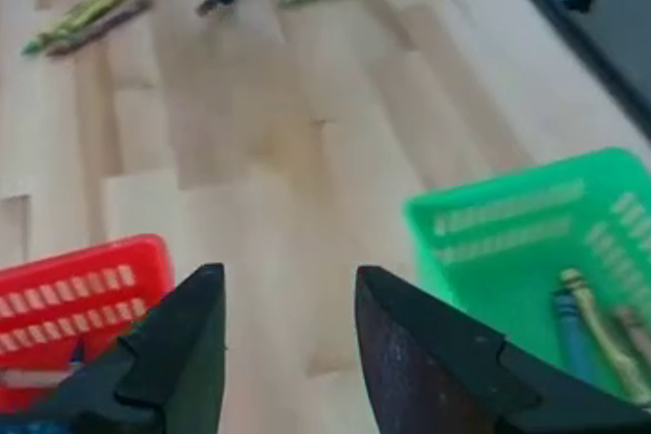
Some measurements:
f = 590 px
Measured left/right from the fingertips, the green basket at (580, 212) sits 155 millimeters right.
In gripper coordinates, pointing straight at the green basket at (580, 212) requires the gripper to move down.
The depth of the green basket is 284 millimeters.
